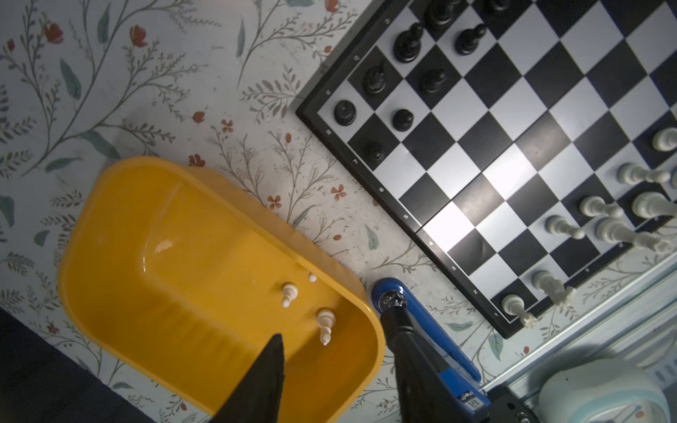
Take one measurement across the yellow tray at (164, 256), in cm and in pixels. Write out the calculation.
Physical span ≈ 24.6 cm
Edges: (85, 206), (351, 403)
Span in the image = √((351 − 85)² + (403 − 206)²) = 331 px
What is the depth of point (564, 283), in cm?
21.6
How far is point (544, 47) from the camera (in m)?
0.176
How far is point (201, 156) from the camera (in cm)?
22.1
